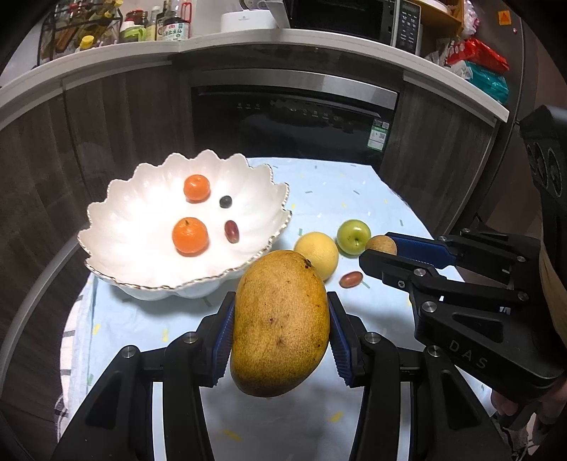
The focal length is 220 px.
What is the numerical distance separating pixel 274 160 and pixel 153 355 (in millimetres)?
472

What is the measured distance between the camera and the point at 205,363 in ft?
0.221

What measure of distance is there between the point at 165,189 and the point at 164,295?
22.2cm

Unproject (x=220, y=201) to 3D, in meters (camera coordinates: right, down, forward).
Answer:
(-0.094, -0.062, 0.328)

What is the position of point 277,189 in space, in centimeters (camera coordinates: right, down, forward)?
(-0.5, -7.0, 28.9)

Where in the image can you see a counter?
(211, 43)

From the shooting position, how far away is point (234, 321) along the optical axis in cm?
10.1

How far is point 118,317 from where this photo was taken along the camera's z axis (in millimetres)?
186

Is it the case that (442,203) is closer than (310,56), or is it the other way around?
(310,56)

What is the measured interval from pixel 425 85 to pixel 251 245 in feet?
1.821

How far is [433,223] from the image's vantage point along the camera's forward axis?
0.594 m

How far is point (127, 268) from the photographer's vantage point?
8.54 inches

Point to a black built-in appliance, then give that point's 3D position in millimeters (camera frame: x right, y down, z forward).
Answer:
(293,120), at (35, -325, 522)

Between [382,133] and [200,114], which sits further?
[200,114]

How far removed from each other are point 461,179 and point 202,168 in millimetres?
687

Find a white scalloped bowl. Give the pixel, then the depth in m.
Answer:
(141,220), 0.288 m

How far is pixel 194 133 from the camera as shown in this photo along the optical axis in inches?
24.07

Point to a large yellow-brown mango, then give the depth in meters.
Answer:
[279,323], 0.088 meters

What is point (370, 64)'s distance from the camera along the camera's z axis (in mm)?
359

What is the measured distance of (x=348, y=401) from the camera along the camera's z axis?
0.153 metres

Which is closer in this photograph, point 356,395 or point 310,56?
point 356,395

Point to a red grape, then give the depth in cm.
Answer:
(232, 231), 27.8 cm

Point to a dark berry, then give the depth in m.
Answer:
(225, 201), 0.328 m
